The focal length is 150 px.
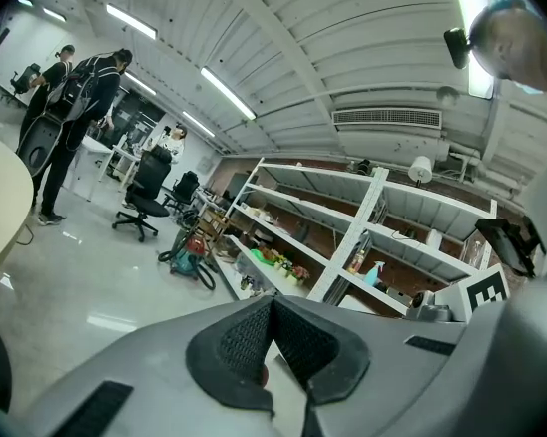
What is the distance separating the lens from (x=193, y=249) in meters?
1.49

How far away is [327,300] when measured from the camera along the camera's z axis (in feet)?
4.90

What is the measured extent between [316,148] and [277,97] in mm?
1260

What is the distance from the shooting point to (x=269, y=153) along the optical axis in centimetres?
367.3

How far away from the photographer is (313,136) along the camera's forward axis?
2605 millimetres

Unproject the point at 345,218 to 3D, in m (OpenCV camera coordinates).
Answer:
(0.607, 0.003, 1.201)

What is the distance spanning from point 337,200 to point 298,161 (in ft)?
4.39

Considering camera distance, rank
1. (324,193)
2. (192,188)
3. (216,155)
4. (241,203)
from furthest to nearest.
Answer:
(216,155) > (192,188) > (241,203) > (324,193)

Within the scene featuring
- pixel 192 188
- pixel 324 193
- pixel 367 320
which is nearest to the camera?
pixel 367 320

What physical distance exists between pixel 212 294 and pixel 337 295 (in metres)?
1.39

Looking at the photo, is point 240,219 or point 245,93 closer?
point 245,93

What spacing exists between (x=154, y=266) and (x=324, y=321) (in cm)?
183.5

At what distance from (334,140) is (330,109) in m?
0.76

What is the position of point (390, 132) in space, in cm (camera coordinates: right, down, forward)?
(129.8, -96.1, 130.0)

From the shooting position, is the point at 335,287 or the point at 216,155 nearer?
the point at 335,287

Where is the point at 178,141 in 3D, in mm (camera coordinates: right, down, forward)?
(-1680, -1384, 2244)

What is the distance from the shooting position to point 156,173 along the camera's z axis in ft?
5.69

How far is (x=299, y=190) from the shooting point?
2.58 m

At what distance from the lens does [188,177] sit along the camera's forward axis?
12.241 ft

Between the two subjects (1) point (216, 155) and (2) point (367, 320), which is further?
(1) point (216, 155)

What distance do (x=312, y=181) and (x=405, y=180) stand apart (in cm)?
120.7

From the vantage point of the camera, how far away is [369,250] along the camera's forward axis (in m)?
1.49

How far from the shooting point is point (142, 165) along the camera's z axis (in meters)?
1.49
